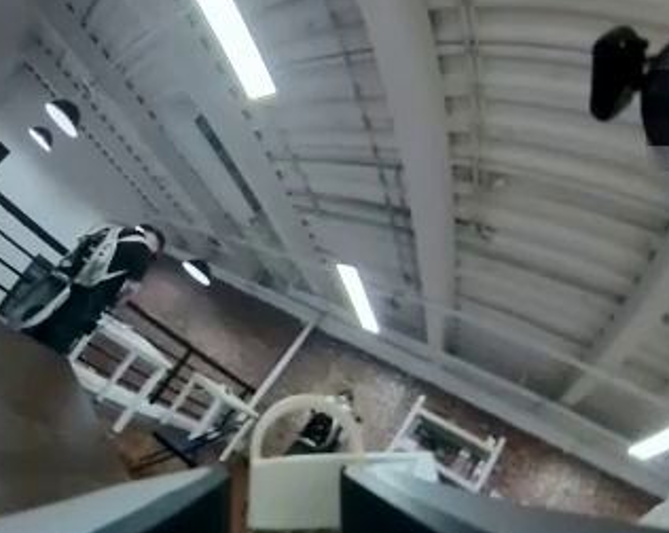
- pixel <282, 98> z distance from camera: 2.42 m.
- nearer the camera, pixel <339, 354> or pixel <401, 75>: Pixel <401, 75>.
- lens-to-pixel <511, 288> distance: 2.65 m.
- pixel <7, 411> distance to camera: 0.35 m.
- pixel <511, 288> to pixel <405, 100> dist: 1.86 m.
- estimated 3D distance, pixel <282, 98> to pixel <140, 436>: 3.09 m.
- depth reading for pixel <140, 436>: 2.16 m.
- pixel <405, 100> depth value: 1.59 m.
